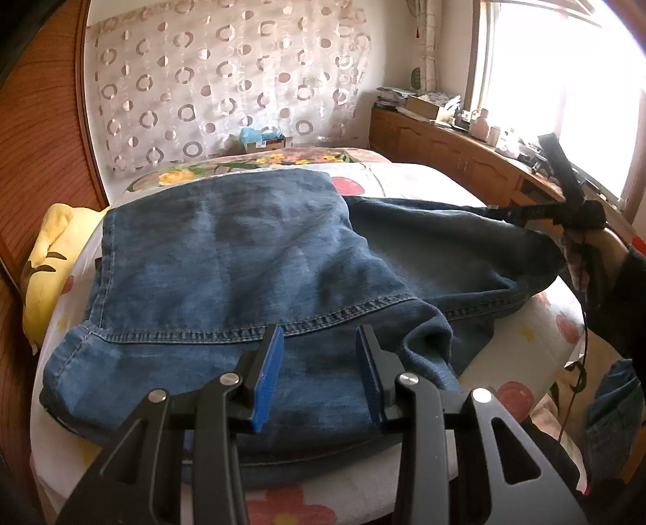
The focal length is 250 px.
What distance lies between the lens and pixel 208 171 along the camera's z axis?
1.086 m

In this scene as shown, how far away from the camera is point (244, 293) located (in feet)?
0.574

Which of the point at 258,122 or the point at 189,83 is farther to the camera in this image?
the point at 258,122

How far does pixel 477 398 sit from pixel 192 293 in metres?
0.187

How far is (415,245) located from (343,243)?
9.0 cm

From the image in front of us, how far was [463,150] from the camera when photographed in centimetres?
121.9

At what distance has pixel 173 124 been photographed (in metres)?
1.423

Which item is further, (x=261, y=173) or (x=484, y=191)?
(x=484, y=191)

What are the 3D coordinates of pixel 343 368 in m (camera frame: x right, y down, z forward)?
(0.014, 0.060, 0.136)

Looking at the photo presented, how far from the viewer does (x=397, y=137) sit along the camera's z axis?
1747 mm

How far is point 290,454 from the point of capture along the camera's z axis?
0.099 meters

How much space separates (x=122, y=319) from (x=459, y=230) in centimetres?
33.3

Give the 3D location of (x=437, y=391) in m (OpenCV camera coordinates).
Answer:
(0.038, 0.041, 0.067)

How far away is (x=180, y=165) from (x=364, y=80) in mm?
1662

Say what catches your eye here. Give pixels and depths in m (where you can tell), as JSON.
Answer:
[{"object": "pants", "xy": [242, 259], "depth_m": 0.199}, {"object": "wooden wall panel", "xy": [36, 133]}, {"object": "patterned curtain", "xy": [226, 81], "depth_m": 1.369}, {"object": "yellow cushion", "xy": [53, 259]}]

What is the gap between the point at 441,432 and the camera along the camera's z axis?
0.163 ft

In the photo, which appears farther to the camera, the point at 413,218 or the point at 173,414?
the point at 413,218

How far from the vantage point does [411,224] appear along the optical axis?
261 millimetres
